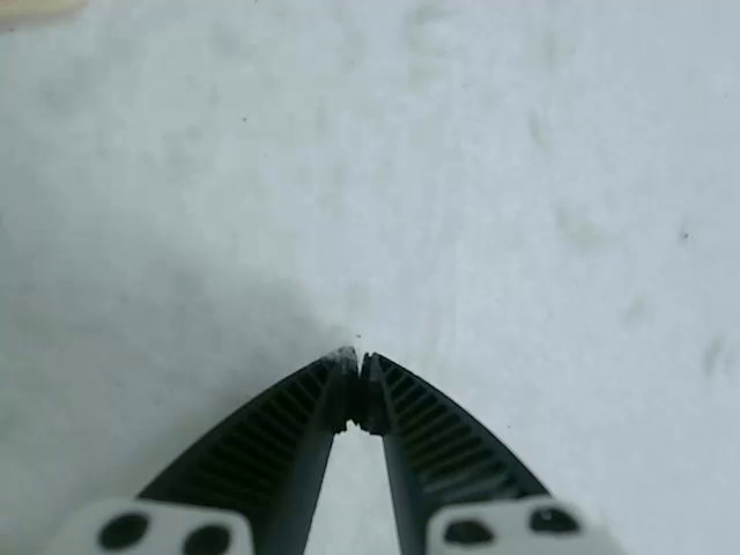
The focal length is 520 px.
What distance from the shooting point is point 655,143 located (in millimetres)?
175

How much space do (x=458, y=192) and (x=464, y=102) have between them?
0.027 meters

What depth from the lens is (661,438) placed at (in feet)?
0.568

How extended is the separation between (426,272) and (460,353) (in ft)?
0.085

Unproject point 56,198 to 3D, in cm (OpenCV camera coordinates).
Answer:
(-7.3, -1.8, 11.8)

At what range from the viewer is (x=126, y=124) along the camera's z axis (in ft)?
0.403

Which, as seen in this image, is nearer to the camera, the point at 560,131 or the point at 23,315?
the point at 23,315

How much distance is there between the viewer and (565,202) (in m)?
0.163

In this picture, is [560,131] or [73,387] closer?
[73,387]

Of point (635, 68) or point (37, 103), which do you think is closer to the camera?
point (37, 103)

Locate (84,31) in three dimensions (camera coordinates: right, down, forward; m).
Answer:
(-0.069, -0.057, 0.121)

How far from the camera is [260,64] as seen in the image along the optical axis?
134mm

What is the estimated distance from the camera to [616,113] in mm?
171

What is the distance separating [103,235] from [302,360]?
0.183 ft

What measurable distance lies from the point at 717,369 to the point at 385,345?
12.2 cm

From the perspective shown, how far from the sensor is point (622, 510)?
168 millimetres

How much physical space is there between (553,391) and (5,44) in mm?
169

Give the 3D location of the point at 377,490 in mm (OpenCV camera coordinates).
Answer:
(-1, 58, 142)

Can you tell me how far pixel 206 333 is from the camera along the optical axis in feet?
0.421

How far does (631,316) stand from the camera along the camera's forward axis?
6.70 inches

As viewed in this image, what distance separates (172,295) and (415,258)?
6.4cm
